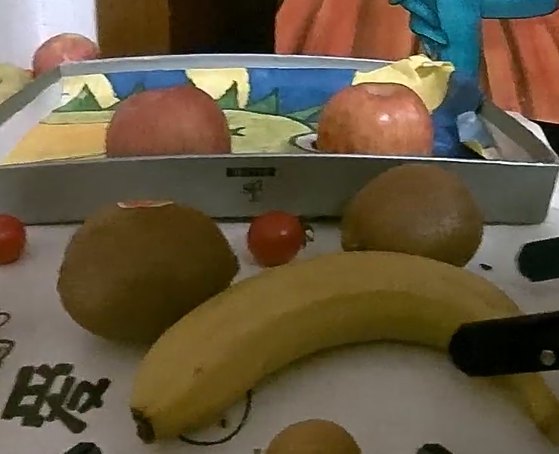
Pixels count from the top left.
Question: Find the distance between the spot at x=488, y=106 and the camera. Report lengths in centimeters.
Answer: 39.0 centimeters

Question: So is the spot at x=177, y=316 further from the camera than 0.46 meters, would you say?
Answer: no

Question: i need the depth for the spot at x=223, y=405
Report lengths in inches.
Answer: 6.5 inches

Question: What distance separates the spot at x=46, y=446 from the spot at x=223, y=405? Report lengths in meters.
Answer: 0.061 meters

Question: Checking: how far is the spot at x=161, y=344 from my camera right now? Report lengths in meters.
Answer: 0.170 meters

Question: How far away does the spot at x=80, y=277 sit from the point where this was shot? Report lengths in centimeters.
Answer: 18.5 centimeters

